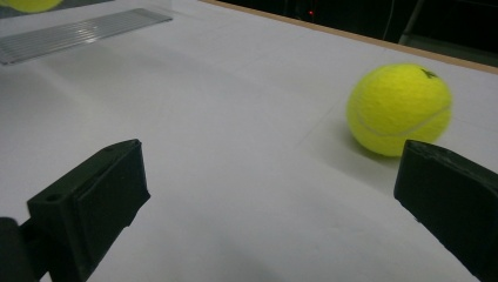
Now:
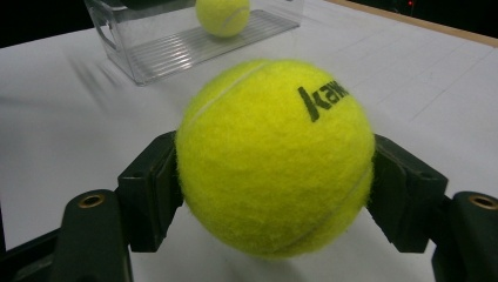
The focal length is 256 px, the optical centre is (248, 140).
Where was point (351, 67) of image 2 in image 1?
[203, 45]
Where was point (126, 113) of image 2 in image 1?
out of view
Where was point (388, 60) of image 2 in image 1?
[234, 39]
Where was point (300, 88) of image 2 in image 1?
moved
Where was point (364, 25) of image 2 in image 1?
[228, 17]
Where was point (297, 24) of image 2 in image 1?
[170, 17]
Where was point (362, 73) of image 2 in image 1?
[209, 48]
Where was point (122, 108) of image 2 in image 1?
out of view
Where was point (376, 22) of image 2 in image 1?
[238, 16]
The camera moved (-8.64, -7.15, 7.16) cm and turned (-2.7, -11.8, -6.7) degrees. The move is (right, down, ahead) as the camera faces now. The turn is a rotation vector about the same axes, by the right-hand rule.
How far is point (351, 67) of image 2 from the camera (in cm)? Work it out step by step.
Match in image 1: (203, 45)
Lens distortion: small
With the camera's turn undone = (203, 45) rotated by (2.7, 11.8, 6.7) degrees = (268, 31)
Parallax in x = 268 - 351 = -83 px
Pixels from centre = 268 - 248 = 20 px
Depth = (focal length · move right - pixels from centre · move ahead) / parallax = (256 · (-8.64) - 20 · 7.16) / (-83) = (-2211.84 - 143.2) / (-83) = -2355.04 / (-83) = 28.4 cm
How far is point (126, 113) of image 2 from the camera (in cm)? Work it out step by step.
Match in image 1: out of view, so can't triangulate
Depth ≈ 22.0 cm
